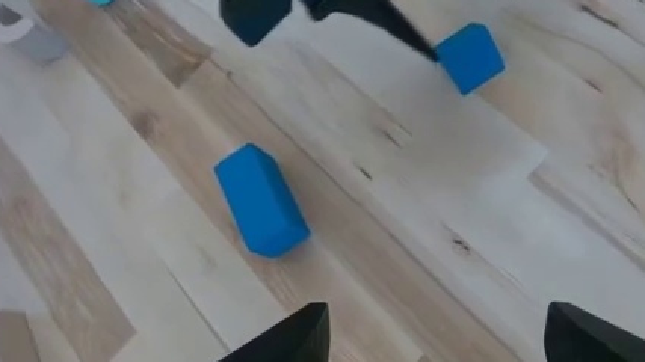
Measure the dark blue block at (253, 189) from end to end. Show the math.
True span: about 6.8 cm
Endpoints: (234, 151), (285, 252)
Apparent span = sqrt((285 - 234)^2 + (252 - 151)^2) = 113 px
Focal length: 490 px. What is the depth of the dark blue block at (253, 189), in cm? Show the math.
Depth = focal length * true span / apparent span = 490 * 6.8 / 113 = 29.5 cm
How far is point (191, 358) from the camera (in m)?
0.312
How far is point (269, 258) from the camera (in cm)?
31.2
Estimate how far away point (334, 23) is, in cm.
33.3
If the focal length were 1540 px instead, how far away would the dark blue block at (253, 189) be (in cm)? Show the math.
Depth = focal length * true span / apparent span = 1540 * 6.8 / 113 = 92.7 cm
